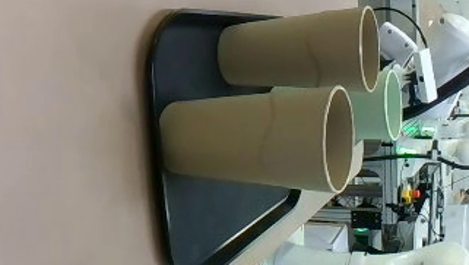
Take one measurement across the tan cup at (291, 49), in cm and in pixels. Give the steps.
True size ≈ 16.3 cm
Opposite edges: (218, 49), (377, 49)
Apparent size = 377 − 218 = 159 px
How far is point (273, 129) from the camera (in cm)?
39.4
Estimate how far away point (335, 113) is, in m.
0.445
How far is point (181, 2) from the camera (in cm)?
47.9
